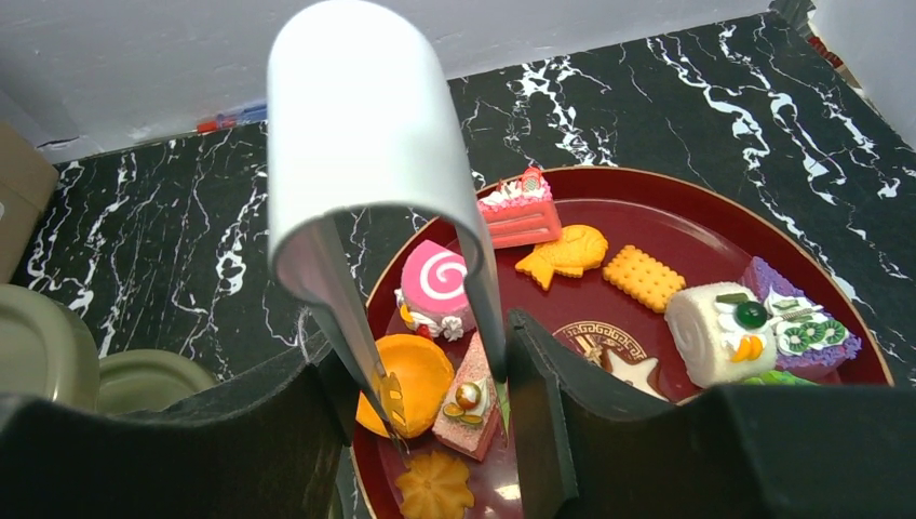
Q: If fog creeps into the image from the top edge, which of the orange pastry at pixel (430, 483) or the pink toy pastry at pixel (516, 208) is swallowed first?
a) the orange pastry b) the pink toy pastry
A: b
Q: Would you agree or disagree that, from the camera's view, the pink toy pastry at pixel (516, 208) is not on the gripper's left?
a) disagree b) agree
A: b
